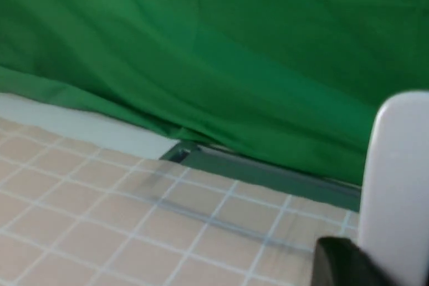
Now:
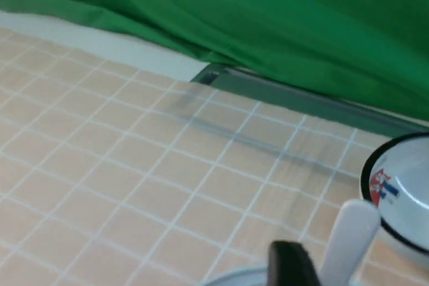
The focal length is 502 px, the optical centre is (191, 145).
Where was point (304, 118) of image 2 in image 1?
[288, 199]
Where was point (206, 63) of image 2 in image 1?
[176, 140]
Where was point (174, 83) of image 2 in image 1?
[140, 162]
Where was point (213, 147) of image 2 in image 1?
[185, 234]
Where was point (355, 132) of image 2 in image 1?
[348, 214]
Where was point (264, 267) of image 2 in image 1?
out of view
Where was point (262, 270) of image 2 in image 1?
out of view
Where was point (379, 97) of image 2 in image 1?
hidden
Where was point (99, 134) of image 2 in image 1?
[47, 220]
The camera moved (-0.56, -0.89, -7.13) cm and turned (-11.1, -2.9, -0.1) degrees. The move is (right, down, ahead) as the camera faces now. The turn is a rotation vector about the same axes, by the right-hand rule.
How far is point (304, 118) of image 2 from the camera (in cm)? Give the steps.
In image 1: (288, 199)
Lens distortion: small
Corrected for the turn = (288, 199) rotated by (11.1, 2.9, 0.1) degrees = (314, 102)
Shift in y = 102 - 118 = -16 px
Pixels from centre = 102 - 145 = -43 px
Depth = (focal length · move down - pixels from centre · move ahead) / shift = (502 · (-0.89) - (-43) · (-7.13)) / (-16) = (-446.78 - 306.59) / (-16) = -753.37 / (-16) = 47.1 cm
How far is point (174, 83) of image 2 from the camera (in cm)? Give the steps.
In image 1: (140, 162)
Lens distortion: small
Corrected for the turn = (140, 162) rotated by (11.1, 2.9, 0.1) degrees = (165, 64)
Shift in y = 64 - 83 = -19 px
Pixels from centre = 64 - 145 = -81 px
Depth = (focal length · move down - pixels from centre · move ahead) / shift = (502 · (-0.89) - (-81) · (-7.13)) / (-19) = (-446.78 - 577.53) / (-19) = -1024.31 / (-19) = 53.9 cm
